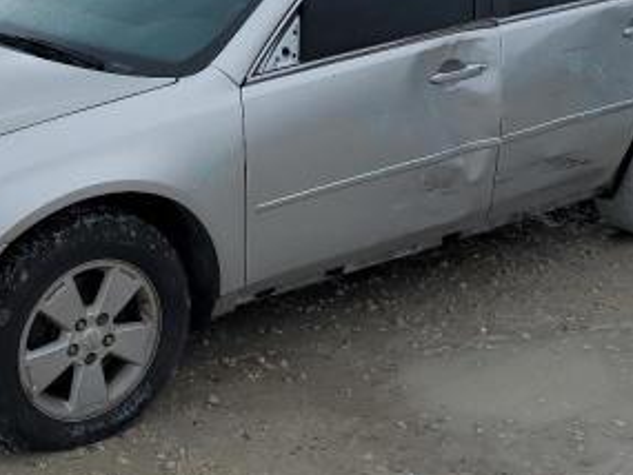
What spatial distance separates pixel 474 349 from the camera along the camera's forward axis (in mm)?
4142

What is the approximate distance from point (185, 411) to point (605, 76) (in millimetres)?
2094

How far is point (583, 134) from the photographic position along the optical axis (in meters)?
4.51

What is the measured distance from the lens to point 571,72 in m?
4.39

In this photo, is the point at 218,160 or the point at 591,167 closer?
the point at 218,160

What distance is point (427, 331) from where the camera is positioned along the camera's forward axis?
4.24m

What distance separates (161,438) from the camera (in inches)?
135

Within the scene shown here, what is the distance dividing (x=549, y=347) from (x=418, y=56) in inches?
44.2

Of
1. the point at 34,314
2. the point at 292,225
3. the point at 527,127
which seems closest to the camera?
the point at 34,314

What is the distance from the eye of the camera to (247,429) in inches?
139

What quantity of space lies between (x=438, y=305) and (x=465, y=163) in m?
0.64

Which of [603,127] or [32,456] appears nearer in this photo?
[32,456]

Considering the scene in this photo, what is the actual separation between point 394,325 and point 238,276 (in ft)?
3.00

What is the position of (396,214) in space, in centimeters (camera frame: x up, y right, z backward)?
(8, 26, -390)

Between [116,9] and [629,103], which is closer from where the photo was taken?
[116,9]

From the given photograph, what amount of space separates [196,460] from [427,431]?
2.33 feet

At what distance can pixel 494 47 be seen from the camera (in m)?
4.08

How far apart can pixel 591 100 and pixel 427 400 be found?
1425mm

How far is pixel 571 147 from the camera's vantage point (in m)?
4.48

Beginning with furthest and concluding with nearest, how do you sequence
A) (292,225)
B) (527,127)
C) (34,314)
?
(527,127) → (292,225) → (34,314)

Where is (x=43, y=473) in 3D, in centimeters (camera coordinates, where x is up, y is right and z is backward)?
(-64, -74, -318)

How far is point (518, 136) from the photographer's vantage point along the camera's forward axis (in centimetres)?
422

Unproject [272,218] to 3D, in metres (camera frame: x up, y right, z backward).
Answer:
(0.06, -0.13, -3.54)
